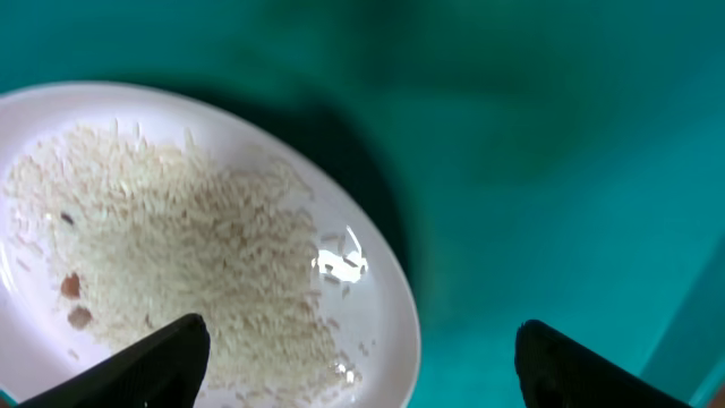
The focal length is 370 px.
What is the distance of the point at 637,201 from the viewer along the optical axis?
0.404 ft

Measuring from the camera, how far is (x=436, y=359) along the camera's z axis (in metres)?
0.16

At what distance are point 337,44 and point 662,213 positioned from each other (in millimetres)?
122

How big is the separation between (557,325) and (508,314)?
0.02m

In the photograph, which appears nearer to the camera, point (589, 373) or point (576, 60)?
point (589, 373)

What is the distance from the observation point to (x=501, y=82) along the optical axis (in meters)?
0.11

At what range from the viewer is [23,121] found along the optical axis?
11.6 cm

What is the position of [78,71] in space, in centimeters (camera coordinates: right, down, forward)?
(-9.2, -4.3, 11.8)

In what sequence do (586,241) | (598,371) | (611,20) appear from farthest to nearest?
(586,241) → (611,20) → (598,371)

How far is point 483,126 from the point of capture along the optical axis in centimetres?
11.6

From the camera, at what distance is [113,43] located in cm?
11.4

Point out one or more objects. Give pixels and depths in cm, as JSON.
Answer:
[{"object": "pale pink plate", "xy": [380, 312], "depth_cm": 14.3}]

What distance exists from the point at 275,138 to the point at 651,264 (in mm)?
142

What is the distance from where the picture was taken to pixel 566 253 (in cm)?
13.3

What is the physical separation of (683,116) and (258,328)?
0.538 feet

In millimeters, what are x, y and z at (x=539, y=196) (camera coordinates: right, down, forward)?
(60, -3, 125)

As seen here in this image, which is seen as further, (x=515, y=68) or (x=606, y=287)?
(x=606, y=287)

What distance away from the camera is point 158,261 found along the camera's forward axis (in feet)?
0.46
